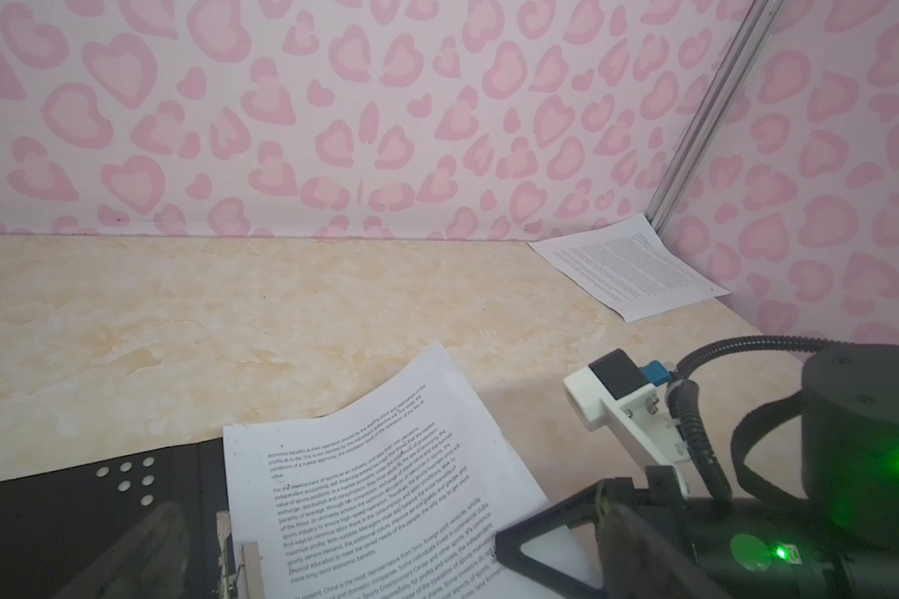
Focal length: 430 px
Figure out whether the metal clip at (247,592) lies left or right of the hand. left
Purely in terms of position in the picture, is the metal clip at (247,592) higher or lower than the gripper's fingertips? lower
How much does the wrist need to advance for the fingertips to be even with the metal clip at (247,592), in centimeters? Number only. 8.9
